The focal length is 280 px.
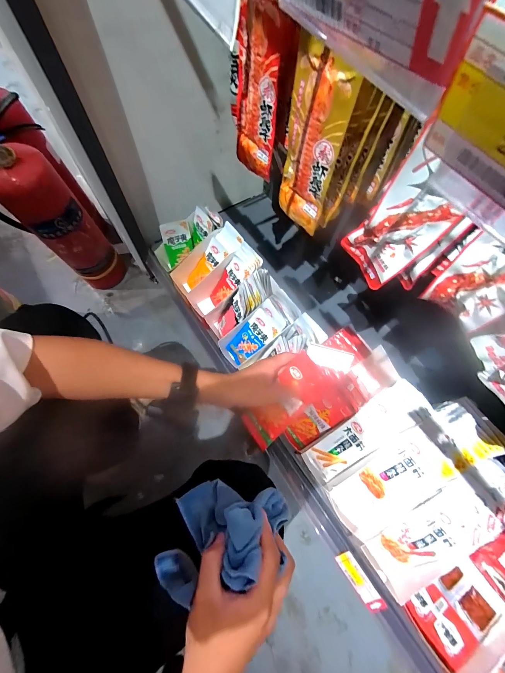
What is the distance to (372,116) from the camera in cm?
26.6

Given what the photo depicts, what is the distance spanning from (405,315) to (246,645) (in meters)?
0.672

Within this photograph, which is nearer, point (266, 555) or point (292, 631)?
point (266, 555)

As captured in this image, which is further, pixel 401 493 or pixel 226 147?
pixel 226 147

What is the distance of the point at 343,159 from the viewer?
0.989 feet

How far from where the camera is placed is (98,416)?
71.2cm

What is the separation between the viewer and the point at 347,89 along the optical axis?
23.1 centimetres

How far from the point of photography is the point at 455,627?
0.502 meters

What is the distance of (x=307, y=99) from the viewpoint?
0.264m

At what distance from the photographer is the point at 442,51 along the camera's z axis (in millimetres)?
86

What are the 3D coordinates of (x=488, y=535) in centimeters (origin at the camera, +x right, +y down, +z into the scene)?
(38.8, 32.8, 46.9)

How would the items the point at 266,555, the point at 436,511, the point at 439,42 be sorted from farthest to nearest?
the point at 436,511 → the point at 266,555 → the point at 439,42

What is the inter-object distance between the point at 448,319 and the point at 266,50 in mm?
609

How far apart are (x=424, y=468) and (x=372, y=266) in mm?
395

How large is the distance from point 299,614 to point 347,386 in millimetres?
532

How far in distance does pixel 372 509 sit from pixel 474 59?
2.164 ft

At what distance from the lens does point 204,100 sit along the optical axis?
2.029 feet

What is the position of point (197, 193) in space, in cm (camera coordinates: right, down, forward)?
(-15.7, -40.5, 80.6)

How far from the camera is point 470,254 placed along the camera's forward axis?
0.931ft

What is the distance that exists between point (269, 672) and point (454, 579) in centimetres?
42.2

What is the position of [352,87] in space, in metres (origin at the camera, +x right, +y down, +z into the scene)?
(0.079, -0.199, 0.227)

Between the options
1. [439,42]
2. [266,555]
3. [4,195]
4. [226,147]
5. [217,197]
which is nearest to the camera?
[439,42]
